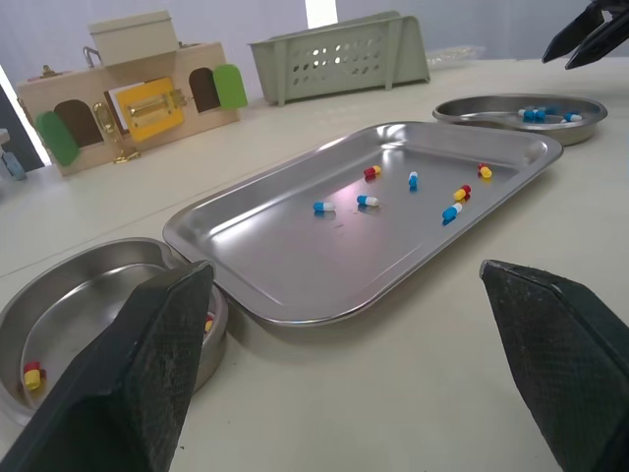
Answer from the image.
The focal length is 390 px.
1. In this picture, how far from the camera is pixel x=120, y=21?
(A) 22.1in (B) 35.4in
(A) 22.1in
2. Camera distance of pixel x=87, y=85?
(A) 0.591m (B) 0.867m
(A) 0.591m
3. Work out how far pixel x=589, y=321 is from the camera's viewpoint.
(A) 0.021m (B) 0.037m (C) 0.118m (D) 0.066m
(D) 0.066m
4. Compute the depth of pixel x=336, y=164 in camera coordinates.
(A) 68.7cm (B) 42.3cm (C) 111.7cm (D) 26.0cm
(B) 42.3cm
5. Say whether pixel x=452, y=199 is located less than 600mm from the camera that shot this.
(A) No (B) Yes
(B) Yes
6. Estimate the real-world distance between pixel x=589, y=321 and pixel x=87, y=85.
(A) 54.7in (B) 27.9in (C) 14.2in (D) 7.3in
(B) 27.9in
